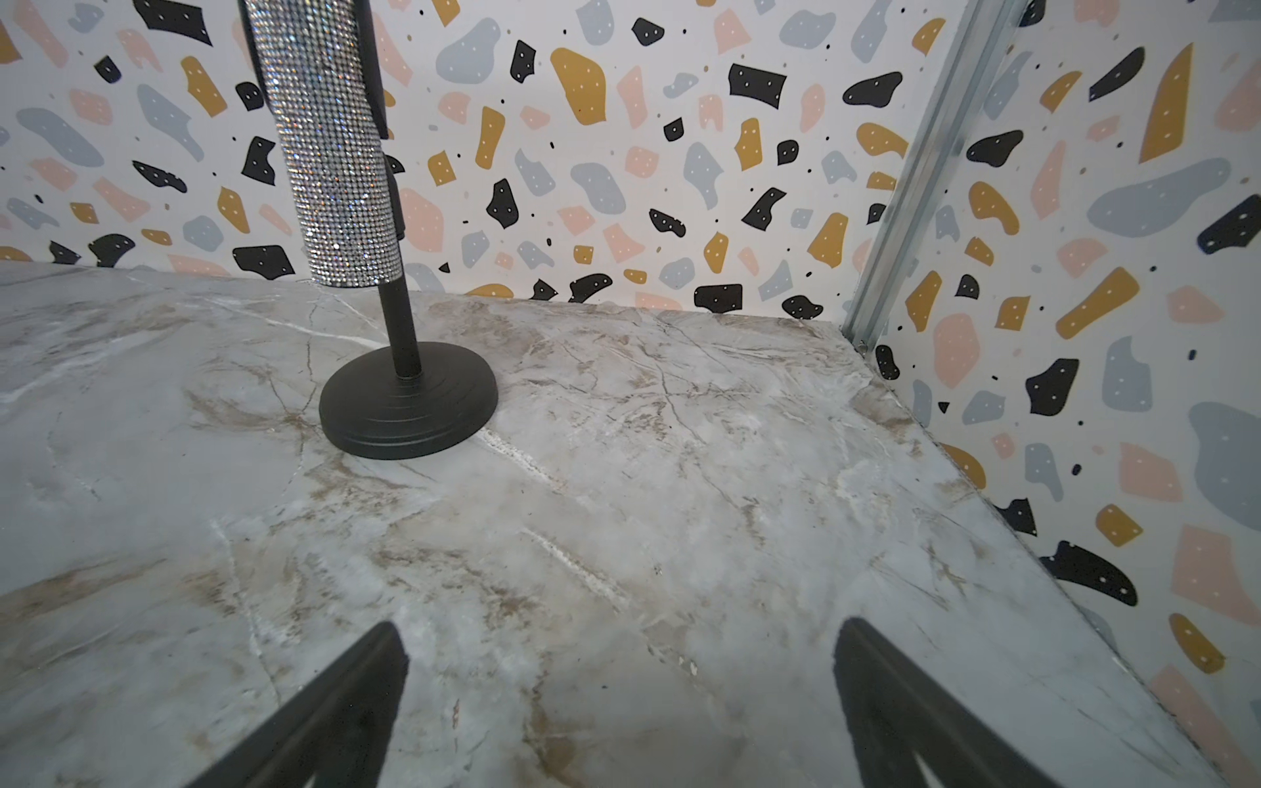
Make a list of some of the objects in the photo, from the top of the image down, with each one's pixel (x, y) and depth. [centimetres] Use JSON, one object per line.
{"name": "rhinestone microphone", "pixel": [315, 63], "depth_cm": 16.9}
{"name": "black microphone stand", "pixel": [409, 398], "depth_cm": 29.0}

